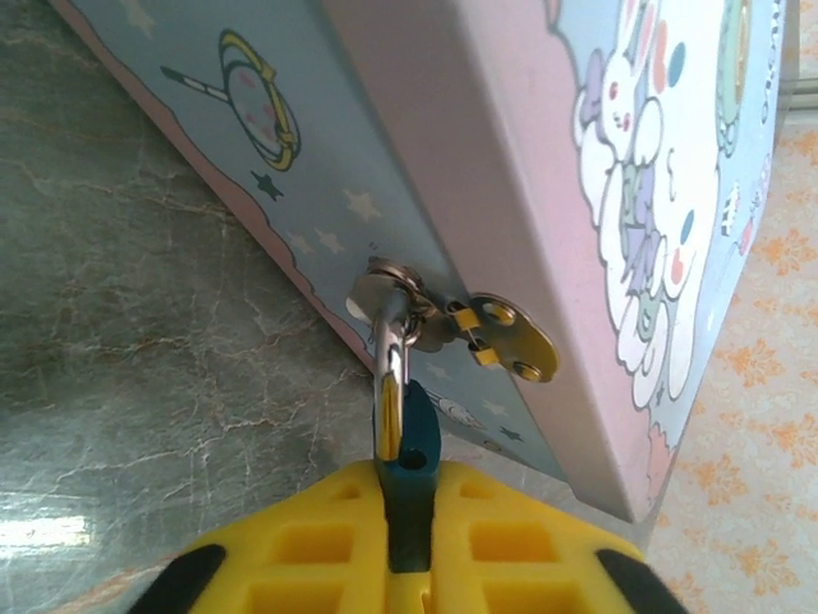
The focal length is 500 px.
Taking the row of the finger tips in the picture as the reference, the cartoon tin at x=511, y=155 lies above it.
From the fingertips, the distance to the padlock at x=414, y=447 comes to 2 cm.
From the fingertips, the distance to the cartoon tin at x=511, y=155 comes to 7 cm.
